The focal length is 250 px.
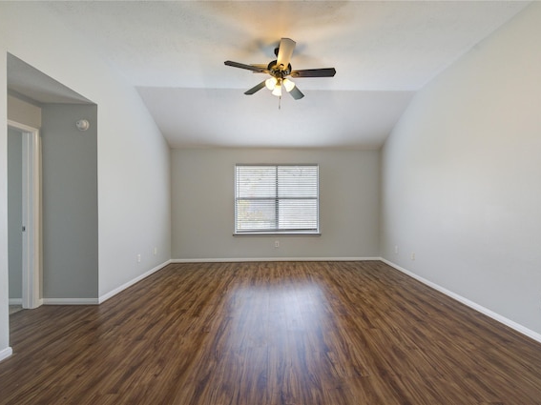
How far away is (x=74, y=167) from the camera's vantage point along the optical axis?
3.04m

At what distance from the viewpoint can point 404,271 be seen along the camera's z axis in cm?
428

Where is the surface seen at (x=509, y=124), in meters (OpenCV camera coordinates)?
(2.36, -0.77, 2.39)

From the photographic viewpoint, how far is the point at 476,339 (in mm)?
2131

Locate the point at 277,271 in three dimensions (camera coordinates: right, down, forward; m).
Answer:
(0.13, 1.24, 4.51)

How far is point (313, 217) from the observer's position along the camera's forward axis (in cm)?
541

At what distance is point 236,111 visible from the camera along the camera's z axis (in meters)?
4.35

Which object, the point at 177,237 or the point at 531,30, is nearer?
the point at 531,30

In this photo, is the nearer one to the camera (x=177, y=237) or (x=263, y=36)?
(x=263, y=36)

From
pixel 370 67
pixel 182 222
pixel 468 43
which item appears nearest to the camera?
pixel 468 43

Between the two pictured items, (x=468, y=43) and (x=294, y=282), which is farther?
(x=294, y=282)

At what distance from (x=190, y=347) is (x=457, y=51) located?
4.21m

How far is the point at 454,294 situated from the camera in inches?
122

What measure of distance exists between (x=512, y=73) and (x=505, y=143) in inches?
25.9

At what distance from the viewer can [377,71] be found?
133 inches

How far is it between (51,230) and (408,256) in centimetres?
510

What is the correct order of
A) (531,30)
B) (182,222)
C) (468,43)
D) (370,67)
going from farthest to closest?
1. (182,222)
2. (370,67)
3. (468,43)
4. (531,30)

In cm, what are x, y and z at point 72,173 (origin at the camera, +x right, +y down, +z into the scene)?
(-235, -34, 304)

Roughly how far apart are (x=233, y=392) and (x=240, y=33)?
3145 millimetres

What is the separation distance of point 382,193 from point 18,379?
548 centimetres

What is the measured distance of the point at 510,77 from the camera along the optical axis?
2361mm

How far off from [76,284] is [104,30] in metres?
2.85

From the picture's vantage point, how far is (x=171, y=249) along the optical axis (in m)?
5.25
